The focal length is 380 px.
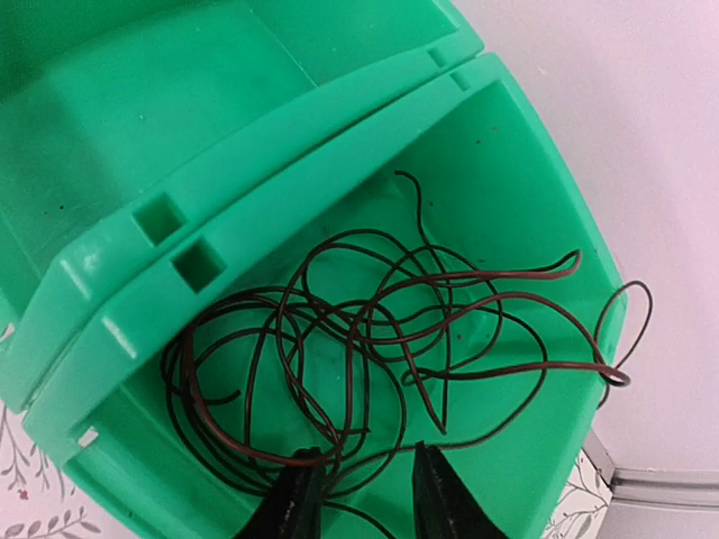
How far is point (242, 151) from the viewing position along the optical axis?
61 millimetres

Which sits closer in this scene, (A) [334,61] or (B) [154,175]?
(B) [154,175]

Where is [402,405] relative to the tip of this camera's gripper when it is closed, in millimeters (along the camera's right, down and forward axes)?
(16, 5, 58)

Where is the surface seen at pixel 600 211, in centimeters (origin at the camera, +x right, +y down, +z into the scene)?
(11.5, -2.7, 15.8)

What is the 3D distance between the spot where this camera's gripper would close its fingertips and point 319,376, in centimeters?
5.1

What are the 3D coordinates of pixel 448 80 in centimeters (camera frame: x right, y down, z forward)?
(2.5, -5.3, 9.8)

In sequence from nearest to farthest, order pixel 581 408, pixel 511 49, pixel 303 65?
1. pixel 581 408
2. pixel 511 49
3. pixel 303 65

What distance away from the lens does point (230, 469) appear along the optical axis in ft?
0.375

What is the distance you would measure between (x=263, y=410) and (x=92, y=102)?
133 mm

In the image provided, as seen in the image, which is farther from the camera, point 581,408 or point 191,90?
point 191,90

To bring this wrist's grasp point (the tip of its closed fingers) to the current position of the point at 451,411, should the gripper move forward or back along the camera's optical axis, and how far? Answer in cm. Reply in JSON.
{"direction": "forward", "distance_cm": 4.3}

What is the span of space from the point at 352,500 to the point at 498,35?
7.70 inches

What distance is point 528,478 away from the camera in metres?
0.093

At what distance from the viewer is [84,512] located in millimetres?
87

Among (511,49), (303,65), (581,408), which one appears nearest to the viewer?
(581,408)

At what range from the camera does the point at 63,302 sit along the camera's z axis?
0.150 feet

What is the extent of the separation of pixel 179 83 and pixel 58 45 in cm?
5.8

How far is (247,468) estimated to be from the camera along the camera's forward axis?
118 millimetres

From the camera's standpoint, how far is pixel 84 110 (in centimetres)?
11.0

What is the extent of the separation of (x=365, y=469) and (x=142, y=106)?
16.7cm

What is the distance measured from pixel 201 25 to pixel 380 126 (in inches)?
4.97

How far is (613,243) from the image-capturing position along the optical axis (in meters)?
0.164

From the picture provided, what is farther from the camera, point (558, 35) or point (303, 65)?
point (303, 65)

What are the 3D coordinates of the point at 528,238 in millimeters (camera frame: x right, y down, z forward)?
(68, -12, 145)

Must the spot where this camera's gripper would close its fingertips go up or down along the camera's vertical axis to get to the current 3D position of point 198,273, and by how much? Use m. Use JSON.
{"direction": "up", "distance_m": 0.051}

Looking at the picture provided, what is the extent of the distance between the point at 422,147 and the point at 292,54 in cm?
7.9

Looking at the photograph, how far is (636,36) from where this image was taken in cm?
9.8
